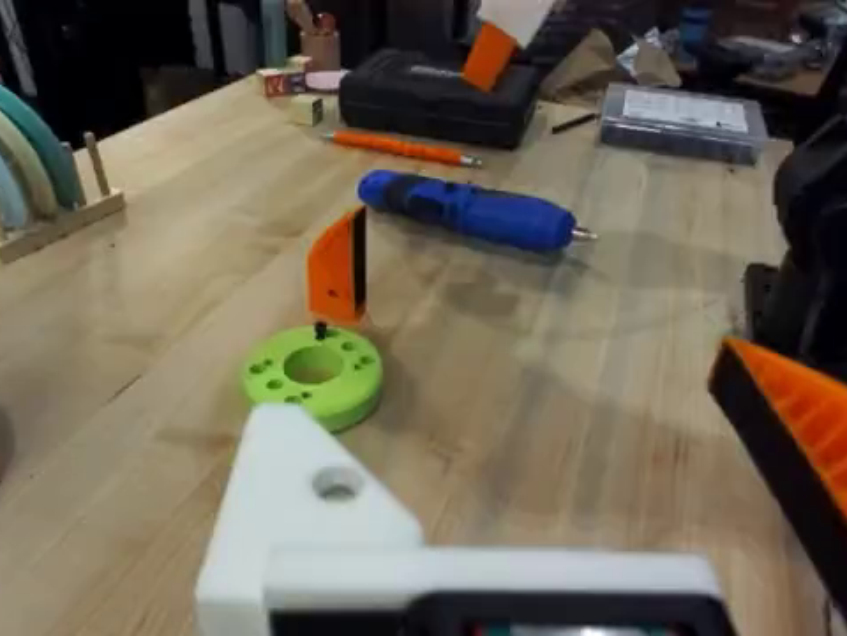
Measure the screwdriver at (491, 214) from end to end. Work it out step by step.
Physical size ≈ 22.2 cm
Edge pixels: (361, 183), (592, 238)
Size in pixels = √((592 − 361)² + (238 − 183)²) = 237 px
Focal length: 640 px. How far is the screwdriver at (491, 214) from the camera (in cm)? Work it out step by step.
Depth = focal length × physical size / size in pixels = 640 × 22.2 / 237 = 59.9 cm
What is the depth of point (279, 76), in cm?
89.2
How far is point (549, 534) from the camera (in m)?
0.34
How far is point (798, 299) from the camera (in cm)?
43.7
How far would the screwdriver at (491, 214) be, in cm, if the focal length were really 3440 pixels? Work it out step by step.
Depth = focal length × physical size / size in pixels = 3440 × 22.2 / 237 = 322.2 cm
